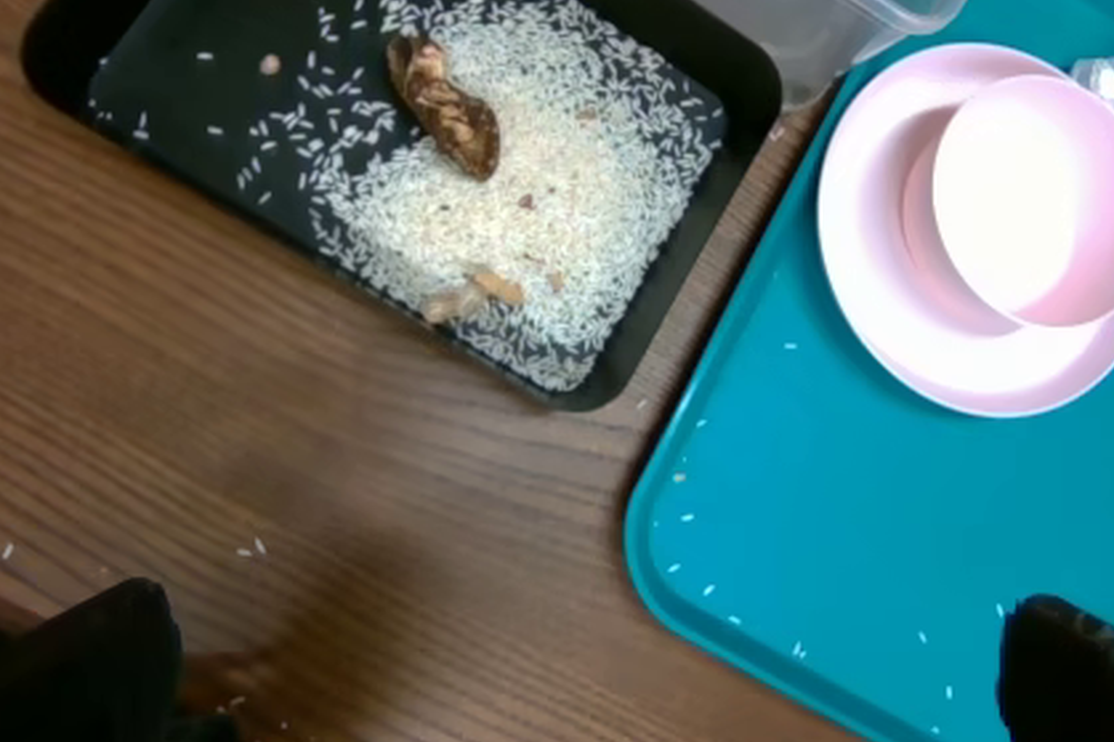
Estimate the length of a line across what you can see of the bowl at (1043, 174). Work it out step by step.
Physical size ≈ 11.7 cm
Opposite edges: (1044, 78), (1044, 325)
Size in the image = 325 - 78 = 247 px
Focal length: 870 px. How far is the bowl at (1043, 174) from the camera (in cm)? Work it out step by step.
Distance = focal length * physical size / size in the image = 870 * 11.7 / 247 = 41.2 cm
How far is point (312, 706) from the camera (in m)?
0.358
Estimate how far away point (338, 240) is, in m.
0.374
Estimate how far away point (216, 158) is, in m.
0.367
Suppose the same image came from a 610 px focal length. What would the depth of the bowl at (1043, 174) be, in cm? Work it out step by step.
Distance = focal length * physical size / size in the image = 610 * 11.7 / 247 = 28.9 cm
